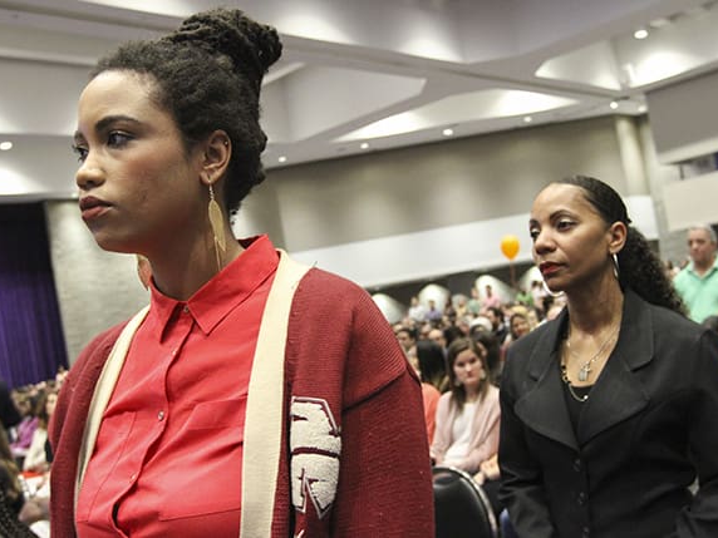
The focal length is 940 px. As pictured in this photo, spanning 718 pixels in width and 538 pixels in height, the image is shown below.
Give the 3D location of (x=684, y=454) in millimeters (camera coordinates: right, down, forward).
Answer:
(796, 454, 2285)

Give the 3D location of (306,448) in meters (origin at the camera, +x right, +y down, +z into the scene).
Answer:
(-0.07, 0.23, 1.20)

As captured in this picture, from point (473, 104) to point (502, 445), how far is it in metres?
15.1

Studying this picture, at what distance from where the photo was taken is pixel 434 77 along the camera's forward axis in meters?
12.7

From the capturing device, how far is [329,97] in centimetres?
1453

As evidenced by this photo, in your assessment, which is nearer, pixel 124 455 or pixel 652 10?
pixel 124 455

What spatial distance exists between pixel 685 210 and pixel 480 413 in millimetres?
11678

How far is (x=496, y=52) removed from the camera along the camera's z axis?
12169 millimetres

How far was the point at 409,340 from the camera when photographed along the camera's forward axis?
1032 centimetres

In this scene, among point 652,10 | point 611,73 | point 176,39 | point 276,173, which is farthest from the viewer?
point 276,173

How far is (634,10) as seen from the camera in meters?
10.9

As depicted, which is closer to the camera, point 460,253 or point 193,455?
point 193,455

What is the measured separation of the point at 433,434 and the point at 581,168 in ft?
49.8

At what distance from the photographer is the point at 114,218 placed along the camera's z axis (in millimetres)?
1295

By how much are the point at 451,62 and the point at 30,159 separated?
700 cm

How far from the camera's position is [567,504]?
2333 millimetres

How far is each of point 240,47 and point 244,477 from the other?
63 cm

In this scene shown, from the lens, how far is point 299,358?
125cm

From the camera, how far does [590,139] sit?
66.1 ft

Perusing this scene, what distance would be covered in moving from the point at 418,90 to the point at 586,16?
279 cm

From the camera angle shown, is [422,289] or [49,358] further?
[422,289]

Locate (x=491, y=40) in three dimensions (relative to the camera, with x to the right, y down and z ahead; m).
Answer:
(1.71, -2.96, 12.17)

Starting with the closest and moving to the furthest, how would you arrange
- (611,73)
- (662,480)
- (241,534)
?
(241,534) → (662,480) → (611,73)
